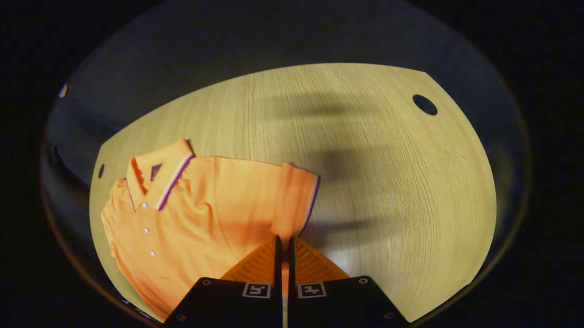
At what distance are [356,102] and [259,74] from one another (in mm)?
186

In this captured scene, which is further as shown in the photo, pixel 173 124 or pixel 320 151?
pixel 173 124

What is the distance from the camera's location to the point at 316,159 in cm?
17.3

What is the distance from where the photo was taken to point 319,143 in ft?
0.596

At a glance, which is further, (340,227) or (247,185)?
(247,185)

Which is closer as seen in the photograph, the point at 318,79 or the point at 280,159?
the point at 280,159

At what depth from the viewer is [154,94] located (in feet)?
0.786

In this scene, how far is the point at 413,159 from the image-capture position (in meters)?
0.157

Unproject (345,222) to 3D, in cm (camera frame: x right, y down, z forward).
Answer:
(5.1, 6.2, 13.9)

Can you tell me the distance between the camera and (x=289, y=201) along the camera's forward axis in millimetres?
155

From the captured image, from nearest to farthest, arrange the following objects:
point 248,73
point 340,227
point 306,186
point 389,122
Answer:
point 340,227 → point 306,186 → point 389,122 → point 248,73

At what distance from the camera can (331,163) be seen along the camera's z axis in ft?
0.556

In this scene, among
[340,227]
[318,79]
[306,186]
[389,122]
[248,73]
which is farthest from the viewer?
[248,73]

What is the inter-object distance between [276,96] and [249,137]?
0.088m

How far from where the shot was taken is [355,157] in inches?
6.63

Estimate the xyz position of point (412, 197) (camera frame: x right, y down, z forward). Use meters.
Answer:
(0.130, 0.039, 0.138)

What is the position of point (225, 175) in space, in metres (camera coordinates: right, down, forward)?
(-0.076, 0.014, 0.177)

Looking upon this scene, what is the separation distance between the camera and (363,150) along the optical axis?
0.171 meters

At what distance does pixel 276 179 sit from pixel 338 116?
117 millimetres

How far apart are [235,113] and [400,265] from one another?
0.299 m

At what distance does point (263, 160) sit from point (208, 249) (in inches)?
5.14

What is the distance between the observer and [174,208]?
165mm

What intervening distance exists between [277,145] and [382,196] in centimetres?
13.0
